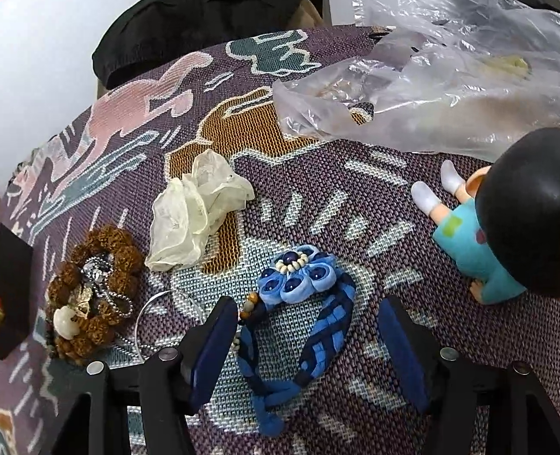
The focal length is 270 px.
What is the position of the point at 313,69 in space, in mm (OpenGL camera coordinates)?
(33, 171, -254)

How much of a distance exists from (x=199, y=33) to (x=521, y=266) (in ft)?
1.902

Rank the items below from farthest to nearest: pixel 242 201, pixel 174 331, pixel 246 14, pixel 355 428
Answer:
1. pixel 246 14
2. pixel 242 201
3. pixel 174 331
4. pixel 355 428

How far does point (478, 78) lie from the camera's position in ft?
0.312

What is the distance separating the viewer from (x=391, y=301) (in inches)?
3.89

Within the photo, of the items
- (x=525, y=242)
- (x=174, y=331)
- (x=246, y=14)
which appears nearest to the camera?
(x=525, y=242)

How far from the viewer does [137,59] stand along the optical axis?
1.309ft

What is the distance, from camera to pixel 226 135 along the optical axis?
0.711ft

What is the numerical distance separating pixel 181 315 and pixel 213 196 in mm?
70

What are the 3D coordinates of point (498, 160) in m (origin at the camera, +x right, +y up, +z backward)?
(0.077, 0.025, -0.070)

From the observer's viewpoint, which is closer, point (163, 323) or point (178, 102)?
point (163, 323)

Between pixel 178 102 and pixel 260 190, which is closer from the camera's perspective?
pixel 260 190

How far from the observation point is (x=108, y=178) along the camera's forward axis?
23.3 centimetres

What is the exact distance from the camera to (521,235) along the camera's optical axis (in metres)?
0.060

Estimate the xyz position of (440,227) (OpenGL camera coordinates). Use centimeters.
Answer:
(8.0, 0.0, -11.8)

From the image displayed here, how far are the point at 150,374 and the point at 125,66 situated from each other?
563 millimetres

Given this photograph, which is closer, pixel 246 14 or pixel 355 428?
pixel 355 428

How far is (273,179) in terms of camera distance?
0.176 metres

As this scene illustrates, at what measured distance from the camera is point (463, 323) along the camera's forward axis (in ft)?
0.331

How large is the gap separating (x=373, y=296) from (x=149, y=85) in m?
0.362

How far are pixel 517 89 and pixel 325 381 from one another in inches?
6.50

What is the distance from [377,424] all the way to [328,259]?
8.0 cm

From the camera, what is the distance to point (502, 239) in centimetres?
6.8
